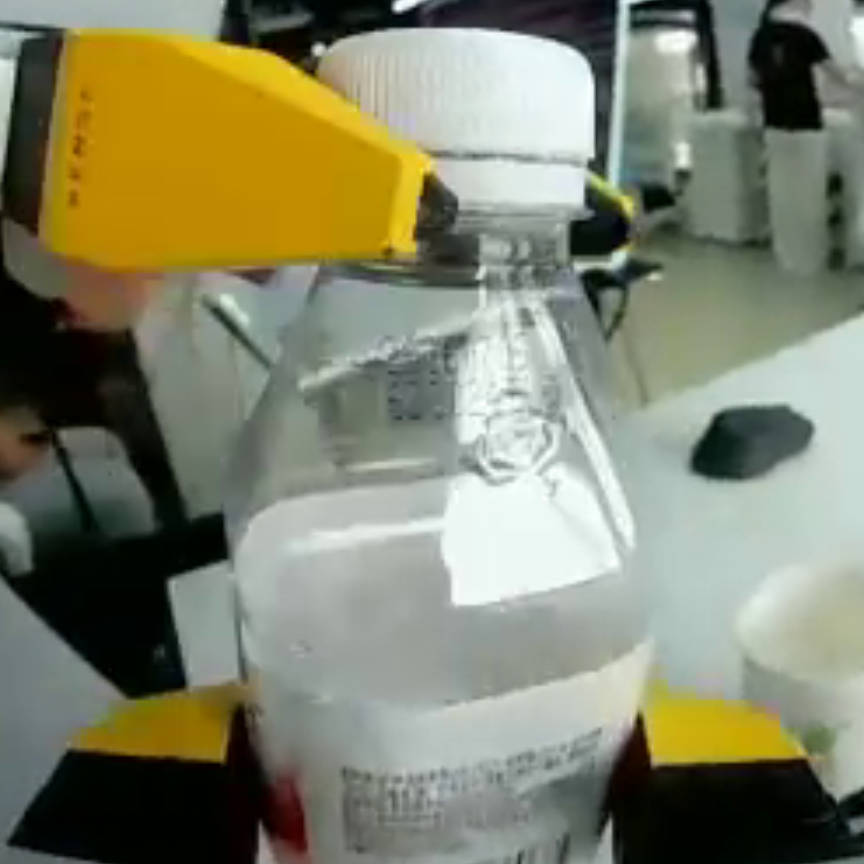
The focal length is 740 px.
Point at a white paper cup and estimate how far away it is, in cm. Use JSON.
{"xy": [827, 631], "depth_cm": 25.4}
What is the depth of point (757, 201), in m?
3.770
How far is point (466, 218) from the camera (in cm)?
7.5
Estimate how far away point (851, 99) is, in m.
2.732
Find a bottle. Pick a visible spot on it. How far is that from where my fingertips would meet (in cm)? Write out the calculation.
Where the fingertips would meet: at (485, 641), depth ≈ 12.8 cm
Bottle: at (445, 648), depth ≈ 7.1 cm
Ahead = object depth - fingertip depth = 7.1 - 12.8 = -5.7 cm
Right of the fingertips ≈ -0.9 cm
Down from the fingertips ≈ -2.4 cm
Total distance = √(ahead² + right² + down²) = √((-5.7)² + (-0.9)² + (-2.4)²) = 6.2 cm
